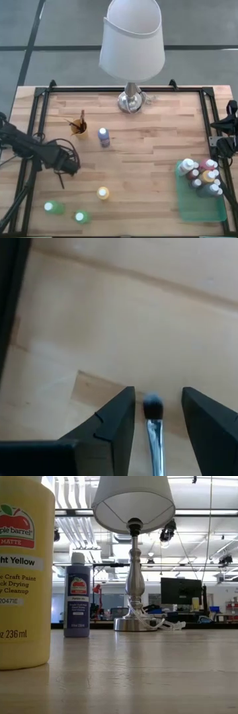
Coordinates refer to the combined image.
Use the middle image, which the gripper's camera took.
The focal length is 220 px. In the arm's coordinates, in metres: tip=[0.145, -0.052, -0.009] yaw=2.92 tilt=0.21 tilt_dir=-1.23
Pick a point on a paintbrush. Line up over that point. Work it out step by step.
Paintbrush: at (153, 420)
Spot straight below the gripper: (160, 396)
Offset right in the image: about -0.002 m
Offset up in the image: about -0.012 m
Image right, in the arm's axes = (cos(yaw), sin(yaw)) = (cos(2.92), sin(2.92)) = (-0.976, 0.220)
Image up, in the arm's axes = (-sin(yaw), cos(yaw)) = (-0.220, -0.976)
Move = offset right * image right + offset up * image up = -0.002 * (-0.976, 0.220) + (-0.012) * (-0.220, -0.976) = (0.005, 0.011) m
New position = tip + move = (0.145, -0.052) + (0.005, 0.011) = (0.150, -0.041) m
Length of the move = sqrt(0.005^2 + 0.011^2) = 0.012 m
Lined up already (within 0.02 m)? 0.012 < 0.02, so yes
